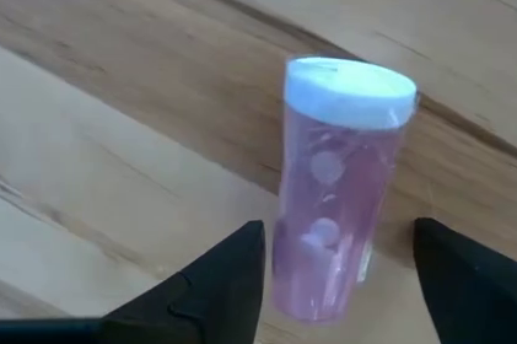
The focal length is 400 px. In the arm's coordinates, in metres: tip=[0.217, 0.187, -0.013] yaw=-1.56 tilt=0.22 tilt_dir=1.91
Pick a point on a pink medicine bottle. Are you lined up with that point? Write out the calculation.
Pink medicine bottle: at (334, 192)
Spot straight below the gripper: (346, 235)
Offset right in the image ≈ -0.003 m
Offset up in the image ≈ 0.019 m
Image right, in the arm's axes = (cos(yaw), sin(yaw)) = (cos(-1.56), sin(-1.56)) = (0.011, -1.000)
Image up, in the arm's axes = (-sin(yaw), cos(yaw)) = (1.000, 0.011)
Move = offset right · image right + offset up · image up = -0.003 · (0.011, -1.000) + 0.019 · (1.000, 0.011) = (0.019, 0.003) m
Target = tip + move = (0.217, 0.187) + (0.019, 0.003) = (0.236, 0.190) m
Distance to move = √(0.019² + 0.003²) = 0.019 m
Lined up (within 0.02 m)? 0.019 < 0.02, so yes
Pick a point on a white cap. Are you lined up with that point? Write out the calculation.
White cap: at (348, 86)
Spot straight below the gripper: (346, 235)
Offset right in the image ≈ -0.001 m
Offset up in the image ≈ 0.043 m
Image right, in the arm's axes = (cos(yaw), sin(yaw)) = (cos(-1.56), sin(-1.56)) = (0.011, -1.000)
Image up, in the arm's axes = (-sin(yaw), cos(yaw)) = (1.000, 0.011)
Move = offset right · image right + offset up · image up = -0.001 · (0.011, -1.000) + 0.043 · (1.000, 0.011) = (0.043, 0.001) m
Target = tip + move = (0.217, 0.187) + (0.043, 0.001) = (0.260, 0.188) m
Distance to move = √(0.043² + 0.001²) = 0.043 m
Lined up (within 0.02 m)? 0.043 ≥ 0.02, so no
